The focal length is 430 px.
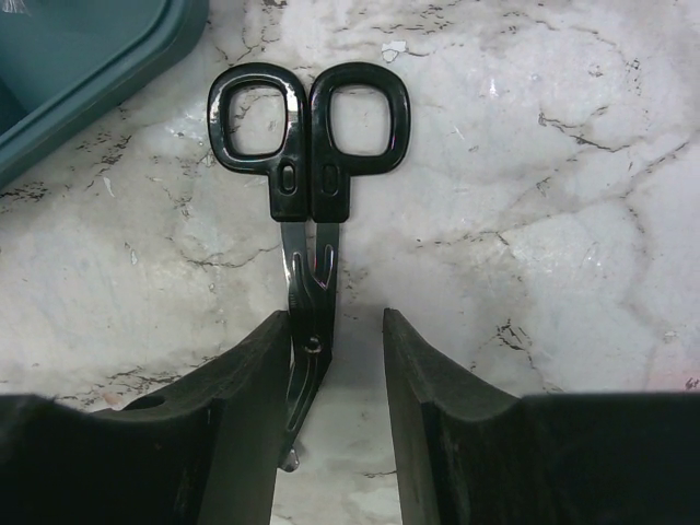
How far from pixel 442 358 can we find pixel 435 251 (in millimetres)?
54

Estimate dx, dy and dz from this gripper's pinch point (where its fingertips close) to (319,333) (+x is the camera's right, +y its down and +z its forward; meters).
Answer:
(-0.006, 0.004, 0.002)

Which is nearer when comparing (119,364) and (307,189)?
(307,189)

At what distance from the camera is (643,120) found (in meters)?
0.130

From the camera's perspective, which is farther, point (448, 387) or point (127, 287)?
point (127, 287)

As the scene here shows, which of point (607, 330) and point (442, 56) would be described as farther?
point (607, 330)

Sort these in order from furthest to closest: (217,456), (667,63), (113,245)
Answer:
(113,245) → (667,63) → (217,456)

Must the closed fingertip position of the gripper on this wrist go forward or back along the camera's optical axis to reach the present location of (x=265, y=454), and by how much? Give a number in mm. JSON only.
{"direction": "back", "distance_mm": 47}

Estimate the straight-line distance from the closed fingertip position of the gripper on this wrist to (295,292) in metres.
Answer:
0.017

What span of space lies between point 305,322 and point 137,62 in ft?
0.300

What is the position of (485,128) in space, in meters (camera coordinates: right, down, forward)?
(0.041, -0.042, 0.133)

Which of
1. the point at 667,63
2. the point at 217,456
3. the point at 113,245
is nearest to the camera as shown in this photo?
the point at 217,456

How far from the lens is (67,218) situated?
147 millimetres

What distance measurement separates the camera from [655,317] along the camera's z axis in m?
0.148

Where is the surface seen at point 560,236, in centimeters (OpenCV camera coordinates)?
(6.9, -0.9, 14.1)

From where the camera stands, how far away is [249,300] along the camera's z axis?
6.00 inches

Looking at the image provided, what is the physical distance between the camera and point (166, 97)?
5.31 inches

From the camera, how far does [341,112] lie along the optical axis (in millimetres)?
134

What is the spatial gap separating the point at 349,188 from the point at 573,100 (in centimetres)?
7.4

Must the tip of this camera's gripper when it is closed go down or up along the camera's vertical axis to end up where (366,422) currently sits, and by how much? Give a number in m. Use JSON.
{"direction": "down", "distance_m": 0.041}

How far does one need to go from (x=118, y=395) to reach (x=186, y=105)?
0.371 feet

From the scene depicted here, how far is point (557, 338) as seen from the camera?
15.1 cm

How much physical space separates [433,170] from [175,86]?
8.5 centimetres

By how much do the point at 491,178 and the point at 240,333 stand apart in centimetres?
10.2

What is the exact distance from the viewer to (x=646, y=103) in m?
0.129

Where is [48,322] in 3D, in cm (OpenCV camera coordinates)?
(-11.4, 2.1, 15.9)

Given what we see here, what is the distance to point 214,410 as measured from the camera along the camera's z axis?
0.230ft
